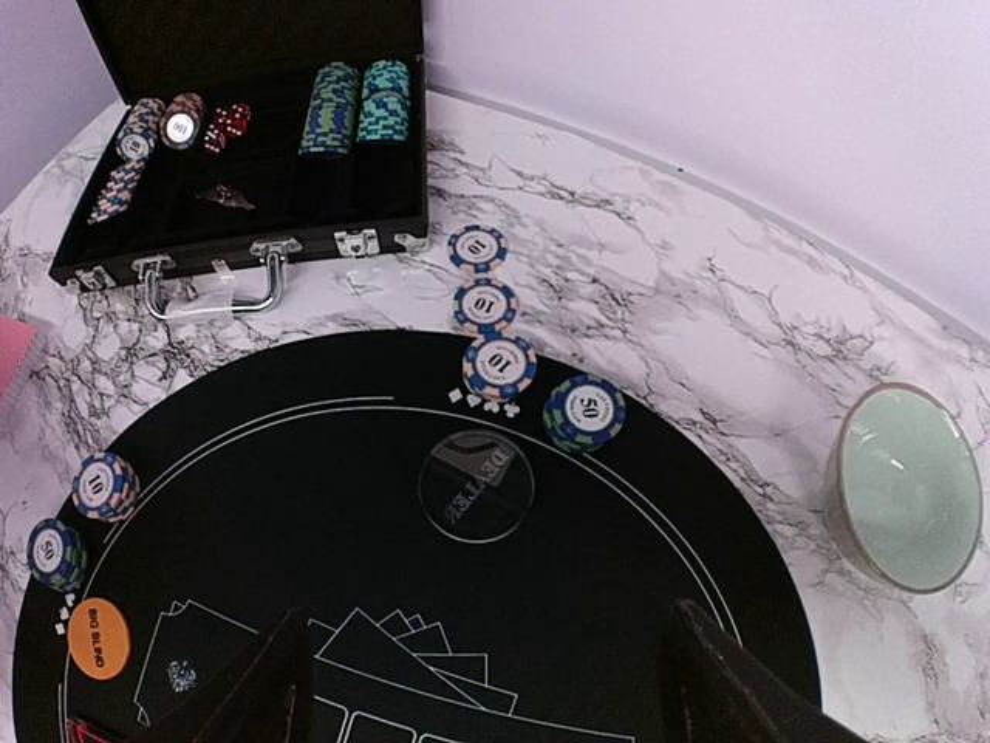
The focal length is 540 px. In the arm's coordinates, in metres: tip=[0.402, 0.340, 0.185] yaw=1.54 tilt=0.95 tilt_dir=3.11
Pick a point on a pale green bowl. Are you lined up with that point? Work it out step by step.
Pale green bowl: at (905, 503)
Where the gripper would land if lowered straight down: (481, 634)
Offset right in the picture ≈ 0.256 m
Offset up in the picture ≈ 0.044 m
Picture right, in the arm's axes = (cos(yaw), sin(yaw)) = (cos(1.54), sin(1.54)) = (0.031, 1.000)
Picture up, in the arm's axes = (-sin(yaw), cos(yaw)) = (-1.000, 0.031)
Move = offset right × picture right + offset up × picture up = 0.256 × (0.031, 1.000) + 0.044 × (-1.000, 0.031) = (-0.036, 0.257) m
Goal = tip + move = (0.402, 0.340) + (-0.036, 0.257) = (0.366, 0.597) m
Length of the move = √((-0.036)² + 0.257²) = 0.260 m
Lined up (within 0.02 m)? 0.260 ≥ 0.02, so no
